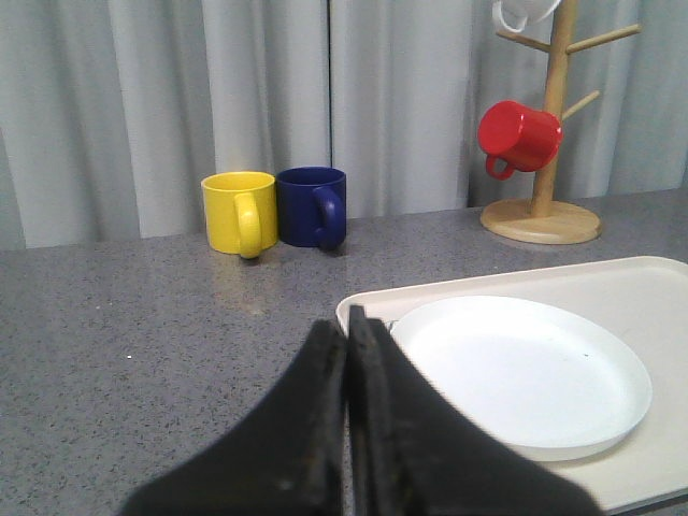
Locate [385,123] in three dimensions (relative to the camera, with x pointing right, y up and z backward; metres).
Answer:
(0.055, 0.153, -0.725)

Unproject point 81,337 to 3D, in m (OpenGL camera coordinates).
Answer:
(-0.233, -0.091, -0.469)

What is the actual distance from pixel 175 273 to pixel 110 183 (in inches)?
7.62

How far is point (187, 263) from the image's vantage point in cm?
60.7

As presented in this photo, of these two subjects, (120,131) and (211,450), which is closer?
(211,450)

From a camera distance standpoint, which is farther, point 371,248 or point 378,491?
point 371,248

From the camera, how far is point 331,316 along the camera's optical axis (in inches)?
19.51

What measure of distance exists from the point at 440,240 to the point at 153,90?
15.48 inches

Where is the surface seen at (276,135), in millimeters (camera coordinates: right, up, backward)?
(-92, 132, -708)

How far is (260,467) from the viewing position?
2.47 inches

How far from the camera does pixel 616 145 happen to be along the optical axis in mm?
808

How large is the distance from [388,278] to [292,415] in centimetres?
49.2

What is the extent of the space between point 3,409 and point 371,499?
0.400 m

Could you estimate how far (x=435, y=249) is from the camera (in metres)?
0.633

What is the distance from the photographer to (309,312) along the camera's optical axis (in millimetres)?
501

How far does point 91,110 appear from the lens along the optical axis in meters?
0.659

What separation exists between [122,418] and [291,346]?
0.457ft

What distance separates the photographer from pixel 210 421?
36.5 cm

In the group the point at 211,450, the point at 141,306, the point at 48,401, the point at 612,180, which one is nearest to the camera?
the point at 211,450

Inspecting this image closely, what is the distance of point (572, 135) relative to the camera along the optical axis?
0.793 meters

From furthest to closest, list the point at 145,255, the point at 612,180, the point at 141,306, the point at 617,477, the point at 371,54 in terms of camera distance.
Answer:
1. the point at 612,180
2. the point at 371,54
3. the point at 145,255
4. the point at 141,306
5. the point at 617,477

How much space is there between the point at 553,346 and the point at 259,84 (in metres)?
0.466

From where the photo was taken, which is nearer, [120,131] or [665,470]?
[665,470]
